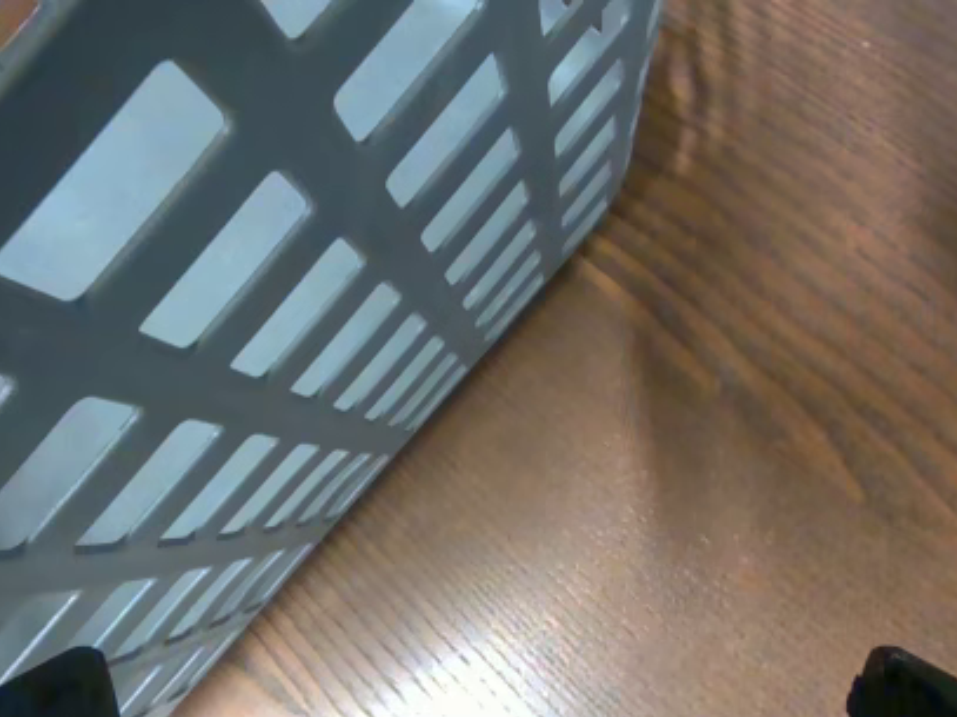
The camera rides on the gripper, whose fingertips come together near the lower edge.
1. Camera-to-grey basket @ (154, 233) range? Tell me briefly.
Maybe 8.1 centimetres.
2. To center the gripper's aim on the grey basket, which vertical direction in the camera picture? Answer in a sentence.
Nudge it up.
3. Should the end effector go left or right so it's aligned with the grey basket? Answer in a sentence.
Pretty sure it's left.
